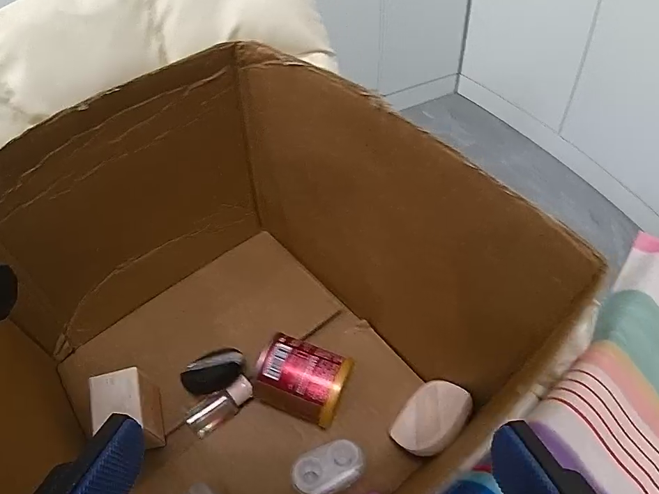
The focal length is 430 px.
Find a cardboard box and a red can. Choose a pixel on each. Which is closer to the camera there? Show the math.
Cardboard box: at (233, 198), depth ≈ 40.0 cm
Red can: at (298, 377), depth ≈ 30.1 cm
Depths: 30.1 < 40.0
Closer: red can
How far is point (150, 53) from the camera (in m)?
0.366
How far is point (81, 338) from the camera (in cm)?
37.6
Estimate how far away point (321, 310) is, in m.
0.394
